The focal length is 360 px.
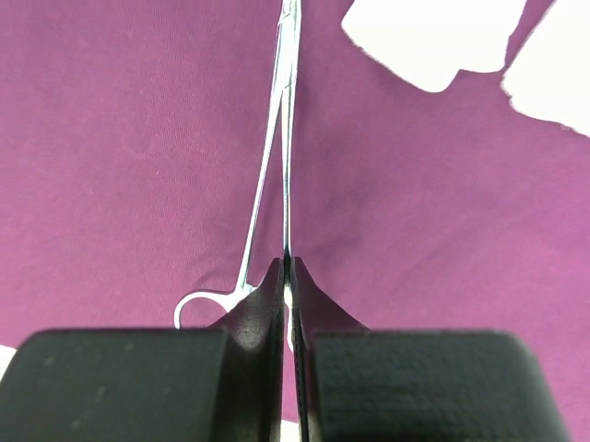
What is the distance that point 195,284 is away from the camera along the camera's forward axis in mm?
172

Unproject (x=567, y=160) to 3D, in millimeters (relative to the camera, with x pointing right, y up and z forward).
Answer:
(132, 28, 168)

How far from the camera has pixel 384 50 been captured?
138 mm

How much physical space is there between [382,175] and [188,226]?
0.296ft

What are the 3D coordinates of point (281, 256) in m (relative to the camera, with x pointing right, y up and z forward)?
(-0.004, -0.018, 0.171)

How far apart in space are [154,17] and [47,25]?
3.8cm

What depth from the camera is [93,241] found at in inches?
6.23

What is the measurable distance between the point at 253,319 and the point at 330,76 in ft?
0.338

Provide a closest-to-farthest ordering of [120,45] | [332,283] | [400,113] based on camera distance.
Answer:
1. [120,45]
2. [400,113]
3. [332,283]

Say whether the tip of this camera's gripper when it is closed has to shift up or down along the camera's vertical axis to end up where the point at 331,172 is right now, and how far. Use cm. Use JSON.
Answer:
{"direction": "up", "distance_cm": 4.1}

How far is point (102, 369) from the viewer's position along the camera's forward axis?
3.2 centimetres

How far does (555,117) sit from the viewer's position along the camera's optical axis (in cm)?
15.7

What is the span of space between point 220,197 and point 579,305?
21.0 centimetres

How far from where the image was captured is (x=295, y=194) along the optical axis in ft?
0.526

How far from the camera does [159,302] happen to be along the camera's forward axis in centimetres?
17.3

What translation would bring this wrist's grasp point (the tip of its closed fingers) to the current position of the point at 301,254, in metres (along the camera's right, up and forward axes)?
(0.006, 0.003, 0.023)

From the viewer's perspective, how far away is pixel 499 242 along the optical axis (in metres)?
0.181

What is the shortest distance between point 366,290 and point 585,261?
12.3 cm

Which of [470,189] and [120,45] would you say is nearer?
[120,45]

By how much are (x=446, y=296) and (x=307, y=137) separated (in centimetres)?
11.5

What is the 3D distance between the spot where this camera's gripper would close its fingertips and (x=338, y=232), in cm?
3.4

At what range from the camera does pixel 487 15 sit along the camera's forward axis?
0.127 m

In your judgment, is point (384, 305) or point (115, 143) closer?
point (115, 143)

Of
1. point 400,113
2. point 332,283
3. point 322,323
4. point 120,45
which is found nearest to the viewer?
point 322,323

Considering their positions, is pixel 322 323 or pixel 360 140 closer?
pixel 322 323

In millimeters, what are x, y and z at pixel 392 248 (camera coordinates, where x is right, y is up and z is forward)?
(50, -14, 176)

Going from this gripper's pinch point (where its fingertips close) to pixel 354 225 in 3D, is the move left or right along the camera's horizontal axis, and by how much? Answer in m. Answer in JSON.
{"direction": "right", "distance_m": 0.031}
